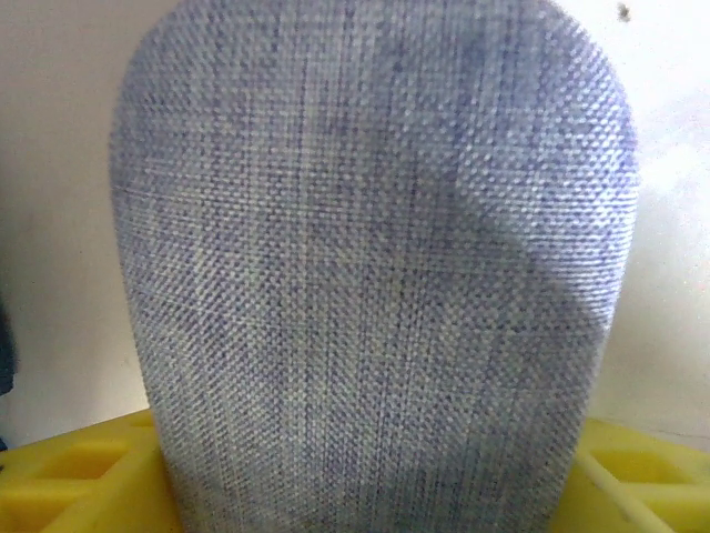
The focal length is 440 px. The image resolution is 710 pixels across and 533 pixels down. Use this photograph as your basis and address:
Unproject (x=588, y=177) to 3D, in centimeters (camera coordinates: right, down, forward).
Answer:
(3.1, -1.2, 5.6)

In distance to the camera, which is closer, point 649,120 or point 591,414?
point 649,120

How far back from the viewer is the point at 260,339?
0.080 m

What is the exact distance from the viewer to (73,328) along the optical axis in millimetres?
102

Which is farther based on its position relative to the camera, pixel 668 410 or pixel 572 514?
pixel 668 410

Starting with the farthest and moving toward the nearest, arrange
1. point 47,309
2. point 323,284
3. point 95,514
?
point 47,309 → point 323,284 → point 95,514

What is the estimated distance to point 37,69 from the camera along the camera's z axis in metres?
0.071

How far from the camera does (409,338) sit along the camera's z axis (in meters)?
0.078

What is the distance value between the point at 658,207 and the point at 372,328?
4.9 centimetres

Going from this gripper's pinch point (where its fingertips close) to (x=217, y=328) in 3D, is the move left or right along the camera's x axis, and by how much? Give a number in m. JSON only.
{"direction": "left", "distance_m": 0.026}

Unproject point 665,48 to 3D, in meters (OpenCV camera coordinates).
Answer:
(0.041, -0.029, 0.057)

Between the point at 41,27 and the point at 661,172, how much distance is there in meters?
0.098

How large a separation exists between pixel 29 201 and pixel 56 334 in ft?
0.117

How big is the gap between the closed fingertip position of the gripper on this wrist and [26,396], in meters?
0.095

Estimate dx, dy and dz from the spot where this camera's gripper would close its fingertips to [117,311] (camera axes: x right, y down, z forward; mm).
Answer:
(-54, -24, 3)

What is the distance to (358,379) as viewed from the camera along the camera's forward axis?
0.265 ft

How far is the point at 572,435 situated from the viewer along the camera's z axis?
8.5 cm

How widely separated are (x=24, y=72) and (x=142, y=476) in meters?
0.068

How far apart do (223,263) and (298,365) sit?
2.3cm

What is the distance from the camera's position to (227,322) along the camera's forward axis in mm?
79

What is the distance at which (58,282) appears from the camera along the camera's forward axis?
95mm

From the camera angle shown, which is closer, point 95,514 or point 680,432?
point 95,514

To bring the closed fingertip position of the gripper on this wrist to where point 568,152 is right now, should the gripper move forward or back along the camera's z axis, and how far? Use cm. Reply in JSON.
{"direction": "back", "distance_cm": 3.8}

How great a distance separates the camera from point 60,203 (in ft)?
0.277

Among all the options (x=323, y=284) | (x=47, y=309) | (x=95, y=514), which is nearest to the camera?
(x=95, y=514)

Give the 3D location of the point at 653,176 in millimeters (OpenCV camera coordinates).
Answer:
(45, -14, 65)

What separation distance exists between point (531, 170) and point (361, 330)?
39mm
